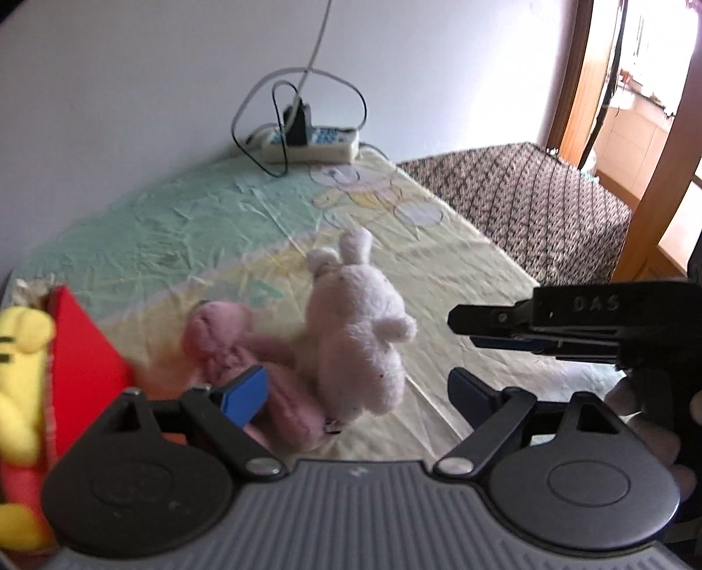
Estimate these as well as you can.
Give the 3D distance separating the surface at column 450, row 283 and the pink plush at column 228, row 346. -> about 23.1 cm
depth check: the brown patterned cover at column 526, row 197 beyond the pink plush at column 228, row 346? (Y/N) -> Y
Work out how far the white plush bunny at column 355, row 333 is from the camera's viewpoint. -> about 23.2 cm
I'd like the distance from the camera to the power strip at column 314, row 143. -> about 50.0 cm
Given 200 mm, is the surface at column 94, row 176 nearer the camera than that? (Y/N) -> N
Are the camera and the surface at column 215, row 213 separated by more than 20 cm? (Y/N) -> Y
